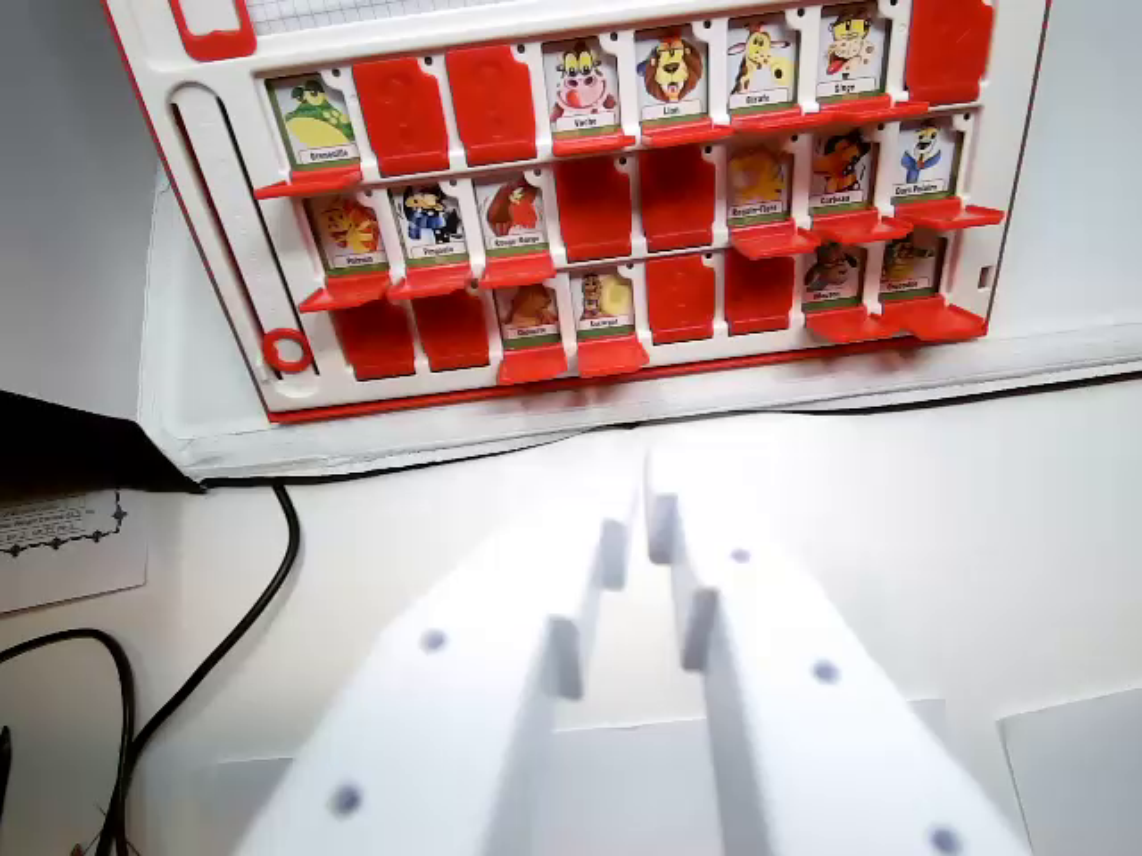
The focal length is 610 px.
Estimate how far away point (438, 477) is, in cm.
28.0
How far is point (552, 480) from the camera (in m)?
0.28
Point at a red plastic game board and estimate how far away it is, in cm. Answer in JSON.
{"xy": [589, 197], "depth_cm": 23.4}
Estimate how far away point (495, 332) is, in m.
0.26
